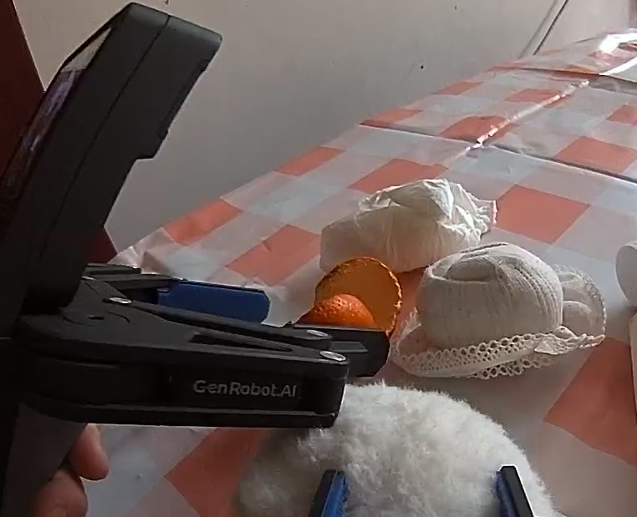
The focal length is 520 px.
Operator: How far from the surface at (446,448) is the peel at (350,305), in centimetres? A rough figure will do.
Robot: Around 11 centimetres.
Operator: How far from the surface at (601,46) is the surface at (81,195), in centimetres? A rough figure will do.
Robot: Around 76 centimetres.
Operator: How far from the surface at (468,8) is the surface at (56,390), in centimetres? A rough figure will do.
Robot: Around 89 centimetres.
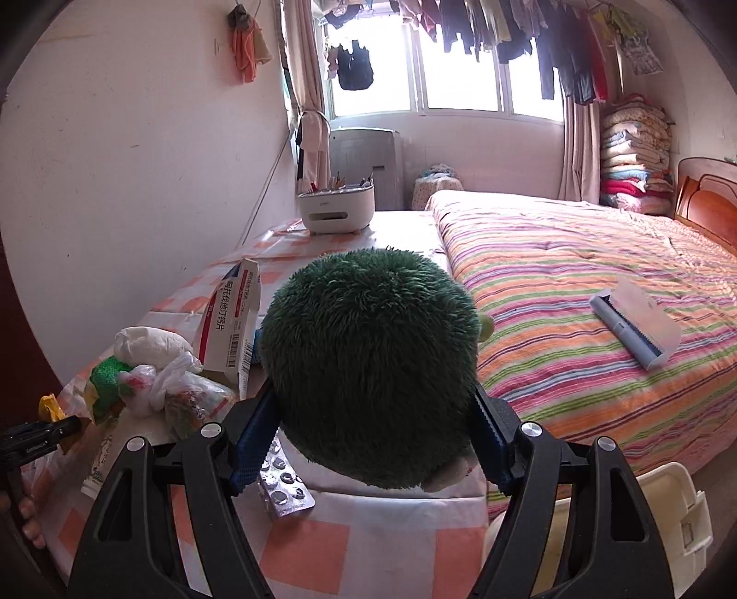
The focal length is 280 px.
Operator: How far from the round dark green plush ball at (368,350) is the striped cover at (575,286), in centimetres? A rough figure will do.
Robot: Around 46 centimetres.
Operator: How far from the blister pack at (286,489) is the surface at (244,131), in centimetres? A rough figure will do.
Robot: Around 128 centimetres.
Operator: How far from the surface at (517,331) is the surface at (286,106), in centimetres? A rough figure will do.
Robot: Around 165 centimetres.
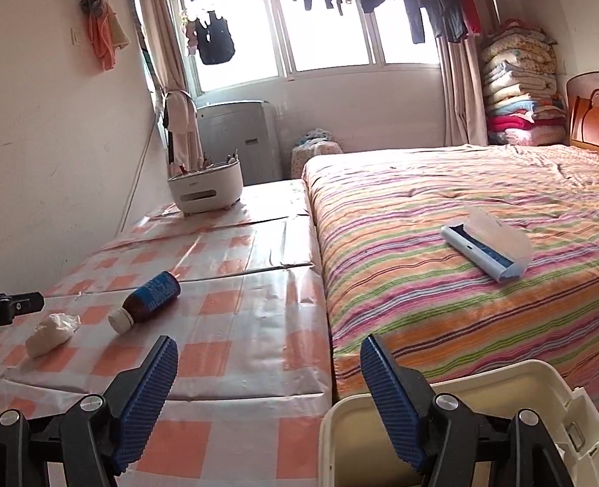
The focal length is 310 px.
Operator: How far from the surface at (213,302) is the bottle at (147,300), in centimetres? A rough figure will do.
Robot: Around 9 centimetres.
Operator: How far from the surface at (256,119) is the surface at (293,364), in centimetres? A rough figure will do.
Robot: Around 204 centimetres.
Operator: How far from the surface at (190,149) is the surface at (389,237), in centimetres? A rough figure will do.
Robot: Around 155 centimetres.
